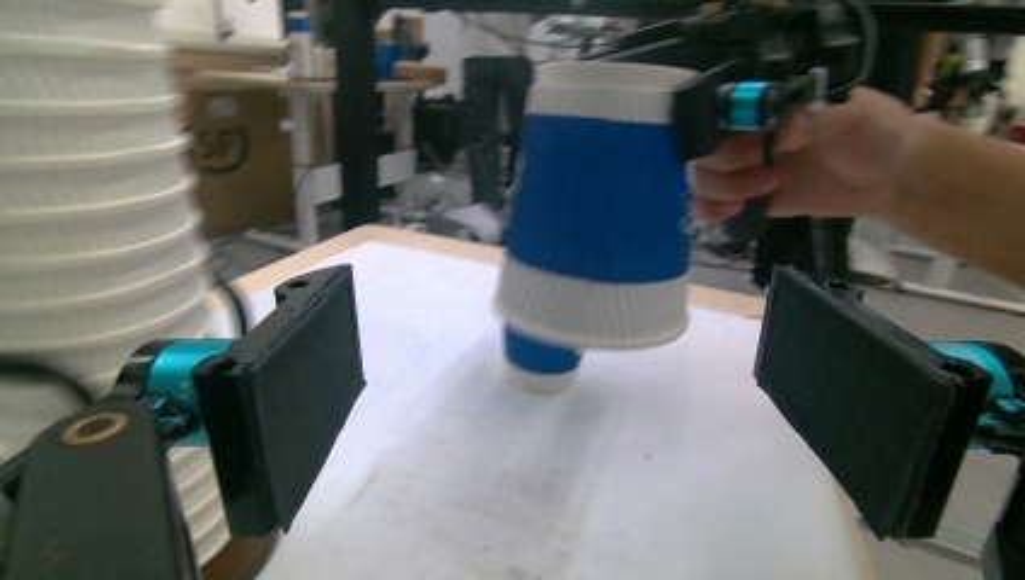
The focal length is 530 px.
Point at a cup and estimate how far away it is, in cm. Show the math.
Location: (598, 206)
Opposite edges: (591, 349), (597, 62)
Size in pixels = √((597 - 591)² + (349 - 62)²) = 287 px
True size ≈ 10.0 cm
Distance = focal length · true size / size in pixels = 530 · 10.0 / 287 = 18.5 cm
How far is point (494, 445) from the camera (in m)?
0.336
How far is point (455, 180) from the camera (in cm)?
357.9
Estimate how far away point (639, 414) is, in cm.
37.9
